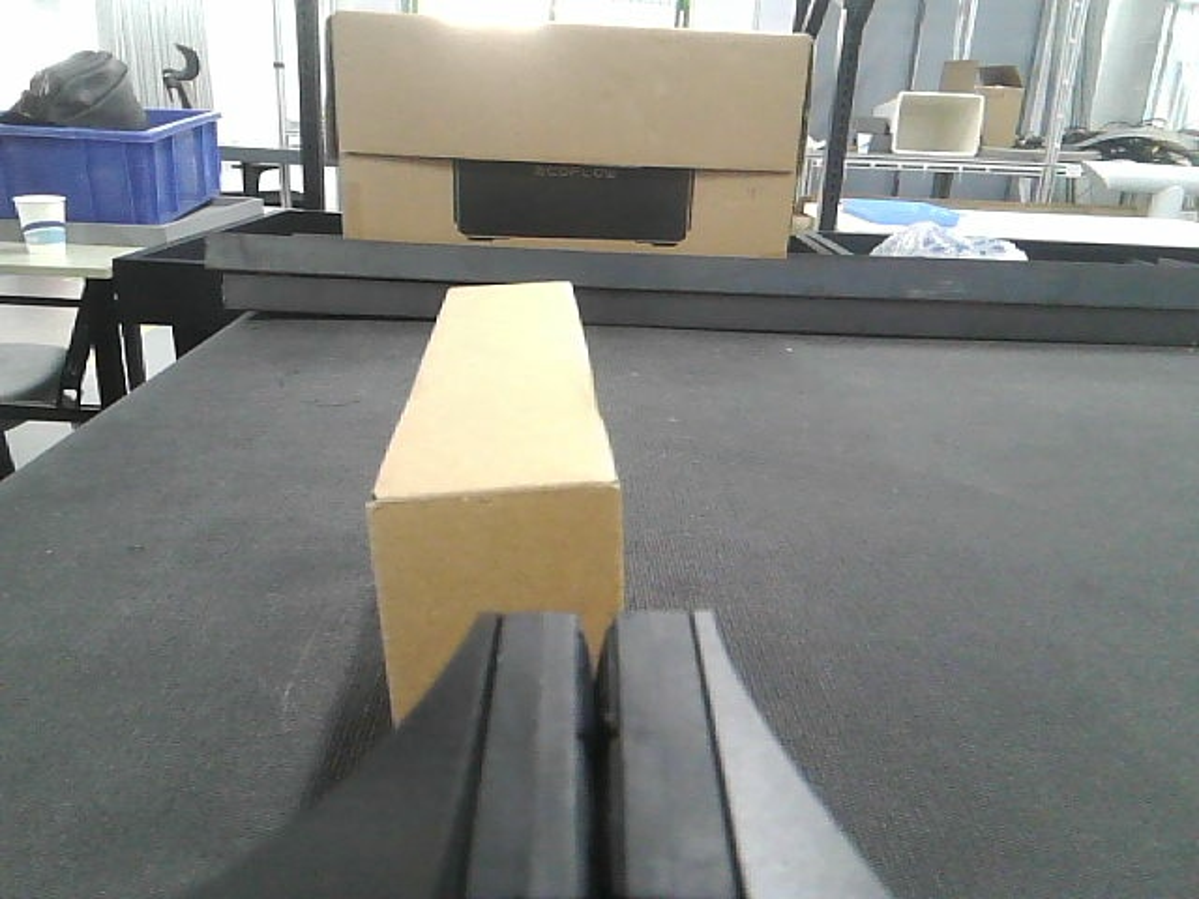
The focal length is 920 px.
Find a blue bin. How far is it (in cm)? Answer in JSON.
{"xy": [113, 162], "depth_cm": 153.2}
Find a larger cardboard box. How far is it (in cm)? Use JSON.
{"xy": [572, 133], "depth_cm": 93.1}
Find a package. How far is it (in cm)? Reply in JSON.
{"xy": [497, 469], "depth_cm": 23.9}
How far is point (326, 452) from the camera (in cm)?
61.8
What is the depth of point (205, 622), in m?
0.419
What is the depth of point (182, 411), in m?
0.694
